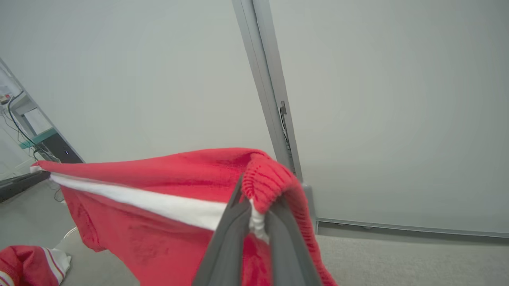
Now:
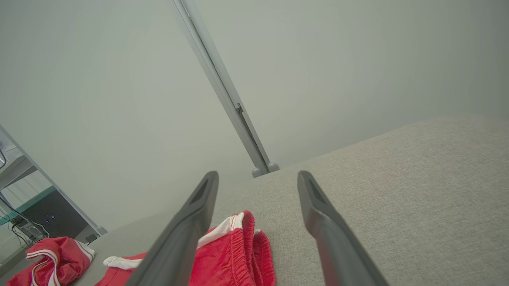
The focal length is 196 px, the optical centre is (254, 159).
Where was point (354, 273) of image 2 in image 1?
on the gripper
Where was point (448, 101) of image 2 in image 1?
out of view
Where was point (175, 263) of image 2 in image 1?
on the gripper
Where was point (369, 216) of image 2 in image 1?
out of view
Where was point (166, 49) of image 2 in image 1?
out of view
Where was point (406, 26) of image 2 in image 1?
out of view
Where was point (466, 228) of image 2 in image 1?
out of view
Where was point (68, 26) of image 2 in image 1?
out of view
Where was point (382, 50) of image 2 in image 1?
out of view
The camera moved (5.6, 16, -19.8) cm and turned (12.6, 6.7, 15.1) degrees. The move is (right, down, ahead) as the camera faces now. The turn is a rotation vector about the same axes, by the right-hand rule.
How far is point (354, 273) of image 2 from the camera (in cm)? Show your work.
Same point in image 1: it moves with the camera, so can't triangulate
Depth ≈ 5.8 cm
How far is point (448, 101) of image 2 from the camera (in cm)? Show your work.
Same point in image 1: out of view, so can't triangulate
Depth ≈ 60.3 cm
